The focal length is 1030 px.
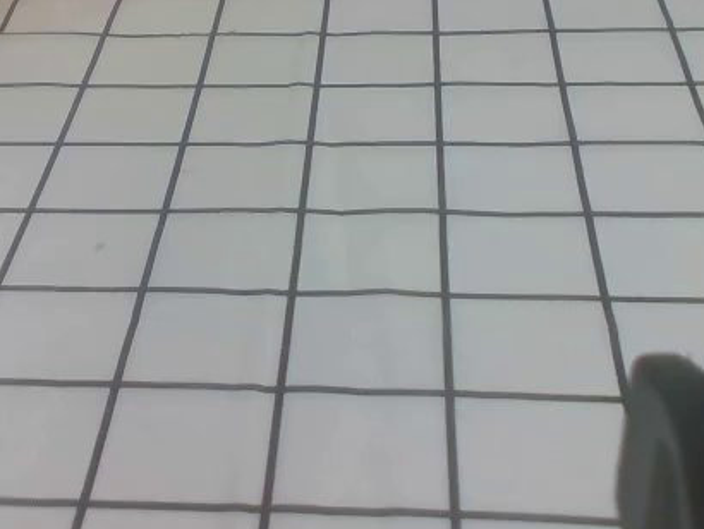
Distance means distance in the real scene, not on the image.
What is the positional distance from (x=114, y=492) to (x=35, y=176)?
5.85 inches

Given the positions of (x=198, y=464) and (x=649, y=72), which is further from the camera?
(x=649, y=72)

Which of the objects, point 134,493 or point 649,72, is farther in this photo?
point 649,72

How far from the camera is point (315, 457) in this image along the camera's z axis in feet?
0.92

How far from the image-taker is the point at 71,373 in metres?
0.31

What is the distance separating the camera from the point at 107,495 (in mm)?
274

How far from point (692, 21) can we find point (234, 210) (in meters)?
0.22

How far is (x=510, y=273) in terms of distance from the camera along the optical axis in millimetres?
332

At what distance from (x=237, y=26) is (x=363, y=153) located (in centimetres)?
11.0

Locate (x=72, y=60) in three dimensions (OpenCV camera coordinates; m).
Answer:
(-0.119, -0.087, 0.436)

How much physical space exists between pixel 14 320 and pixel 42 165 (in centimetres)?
8.1

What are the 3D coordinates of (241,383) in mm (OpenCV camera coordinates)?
(-32, 35, 301)

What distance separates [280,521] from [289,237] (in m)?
0.11

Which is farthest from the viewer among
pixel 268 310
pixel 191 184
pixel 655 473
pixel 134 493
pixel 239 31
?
pixel 239 31

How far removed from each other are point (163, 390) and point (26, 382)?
41 millimetres

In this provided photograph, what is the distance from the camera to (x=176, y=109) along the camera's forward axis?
16.02 inches

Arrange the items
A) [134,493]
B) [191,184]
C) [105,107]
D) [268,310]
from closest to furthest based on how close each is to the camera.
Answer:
[134,493], [268,310], [191,184], [105,107]

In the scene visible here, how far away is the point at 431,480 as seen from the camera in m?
0.28

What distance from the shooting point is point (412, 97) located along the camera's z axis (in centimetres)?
40.8

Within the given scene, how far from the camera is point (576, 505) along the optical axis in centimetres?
26.9

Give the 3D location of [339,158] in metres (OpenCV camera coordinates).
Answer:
(-0.005, -0.039, 0.380)

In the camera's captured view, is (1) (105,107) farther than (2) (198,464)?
Yes

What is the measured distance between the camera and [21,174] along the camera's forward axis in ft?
1.24
